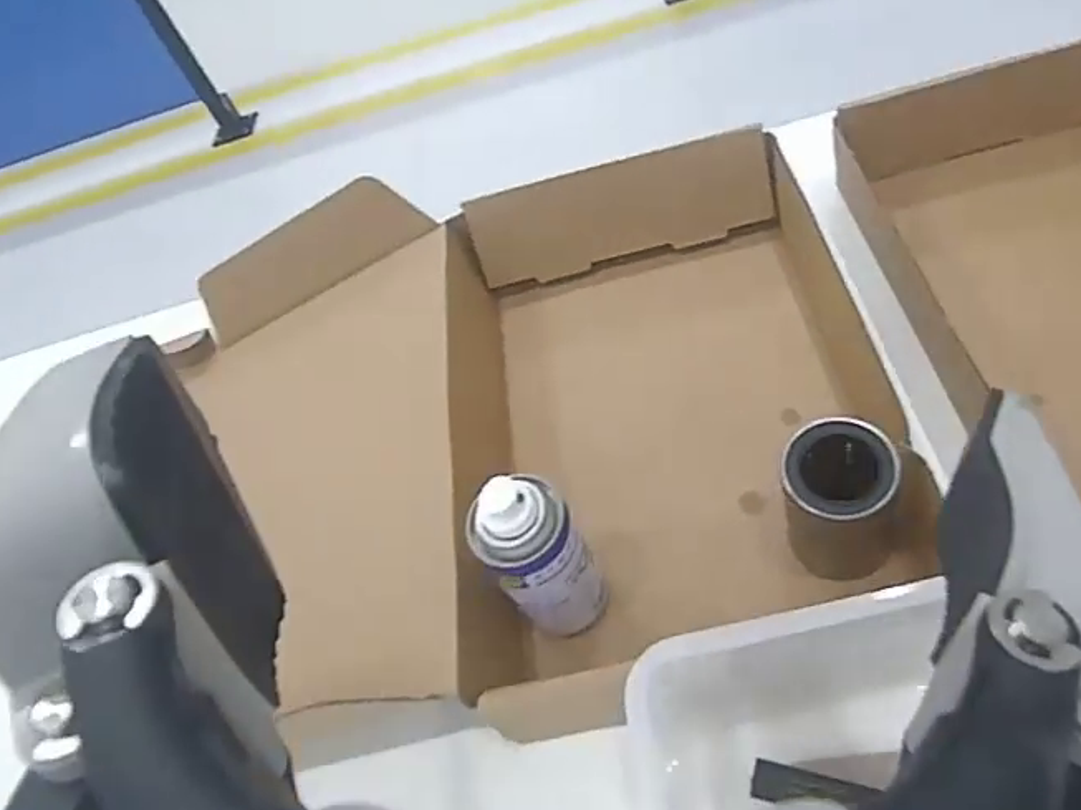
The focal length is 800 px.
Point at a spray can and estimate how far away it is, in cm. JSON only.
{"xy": [535, 564], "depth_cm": 33.5}
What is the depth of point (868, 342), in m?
0.395
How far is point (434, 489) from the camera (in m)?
0.398
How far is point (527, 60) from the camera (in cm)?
228.7
